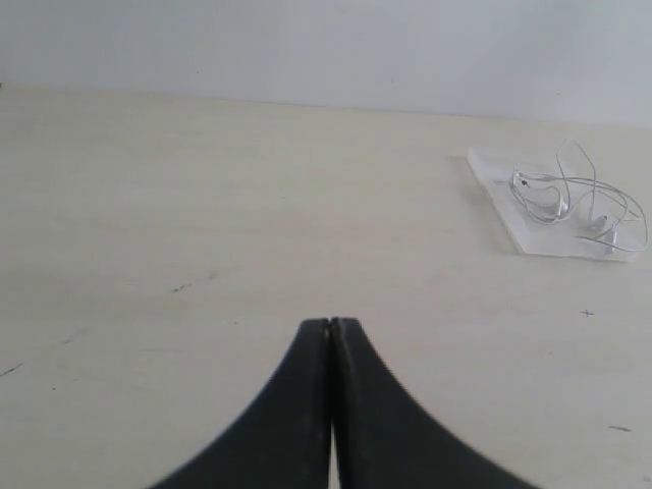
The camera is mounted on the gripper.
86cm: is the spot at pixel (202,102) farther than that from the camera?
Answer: no
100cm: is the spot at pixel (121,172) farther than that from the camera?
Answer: no
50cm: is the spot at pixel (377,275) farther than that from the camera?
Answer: no
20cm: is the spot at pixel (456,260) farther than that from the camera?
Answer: yes
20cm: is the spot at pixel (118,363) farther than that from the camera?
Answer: yes
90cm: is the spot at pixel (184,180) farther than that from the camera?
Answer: no
